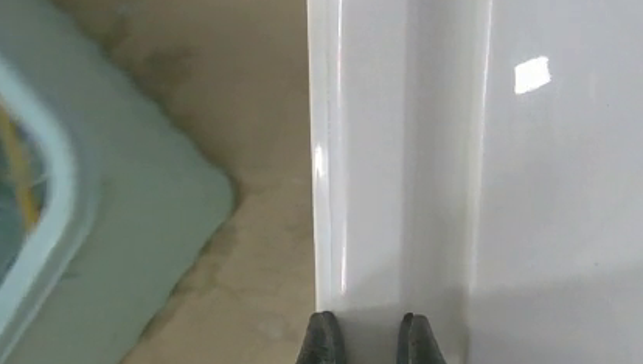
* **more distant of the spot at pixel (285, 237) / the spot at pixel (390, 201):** the spot at pixel (285, 237)
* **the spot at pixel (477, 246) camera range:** 6.6 inches
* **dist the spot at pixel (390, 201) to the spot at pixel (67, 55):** 11.5 inches
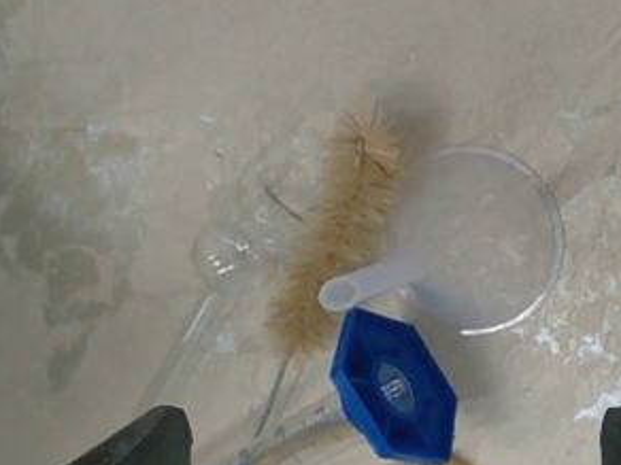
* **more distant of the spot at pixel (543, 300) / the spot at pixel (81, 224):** the spot at pixel (81, 224)
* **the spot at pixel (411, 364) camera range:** 12.0 inches
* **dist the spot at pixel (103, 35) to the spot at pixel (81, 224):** 2.9 inches
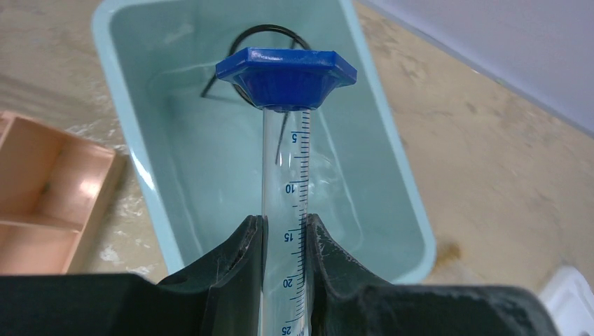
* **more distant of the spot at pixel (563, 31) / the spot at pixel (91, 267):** the spot at pixel (563, 31)
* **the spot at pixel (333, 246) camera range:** 3.9 inches
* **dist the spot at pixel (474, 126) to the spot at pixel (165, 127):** 18.4 inches
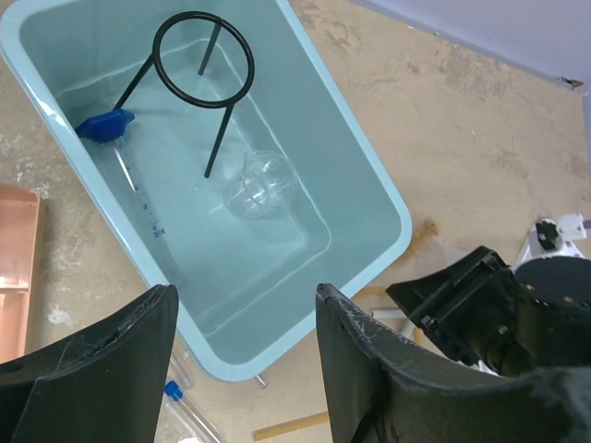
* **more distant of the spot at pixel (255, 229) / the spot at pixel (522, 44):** the spot at pixel (522, 44)
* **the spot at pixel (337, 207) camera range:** 15.7 inches
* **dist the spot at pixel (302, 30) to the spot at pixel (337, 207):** 6.4 inches
